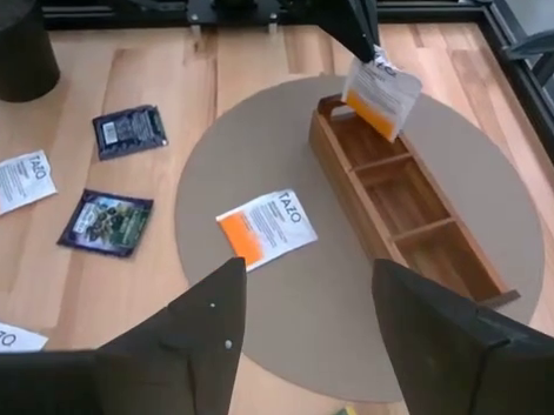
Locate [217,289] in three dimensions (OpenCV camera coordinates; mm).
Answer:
(-13, 18, 82)

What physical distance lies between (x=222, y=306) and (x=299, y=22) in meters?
0.556

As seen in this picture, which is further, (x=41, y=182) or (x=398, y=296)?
(x=41, y=182)

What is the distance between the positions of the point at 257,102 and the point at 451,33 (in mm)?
317

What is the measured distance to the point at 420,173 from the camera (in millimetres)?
373

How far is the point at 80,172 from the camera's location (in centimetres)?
41.1

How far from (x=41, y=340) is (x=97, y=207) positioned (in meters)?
0.131

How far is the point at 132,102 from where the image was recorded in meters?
0.466

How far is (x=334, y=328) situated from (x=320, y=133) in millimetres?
198

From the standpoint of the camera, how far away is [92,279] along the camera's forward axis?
352 millimetres

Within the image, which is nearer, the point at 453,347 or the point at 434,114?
the point at 453,347

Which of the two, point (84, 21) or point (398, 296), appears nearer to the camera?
point (398, 296)

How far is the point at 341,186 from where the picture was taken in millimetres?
383

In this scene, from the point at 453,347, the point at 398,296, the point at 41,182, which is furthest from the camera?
the point at 41,182

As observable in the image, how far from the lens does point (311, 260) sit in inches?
14.44

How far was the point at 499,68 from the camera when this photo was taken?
519mm

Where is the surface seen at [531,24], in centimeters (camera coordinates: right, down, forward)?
(132.1, -95.3, 196.4)

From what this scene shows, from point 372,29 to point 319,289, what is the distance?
0.743ft

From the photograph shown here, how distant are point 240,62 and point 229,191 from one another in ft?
0.667

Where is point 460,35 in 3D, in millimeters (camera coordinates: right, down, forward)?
(268, -251, 553)

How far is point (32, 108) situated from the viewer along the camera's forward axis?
45.7cm

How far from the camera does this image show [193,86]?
48.3cm

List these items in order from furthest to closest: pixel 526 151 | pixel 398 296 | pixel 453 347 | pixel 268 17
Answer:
1. pixel 268 17
2. pixel 526 151
3. pixel 398 296
4. pixel 453 347
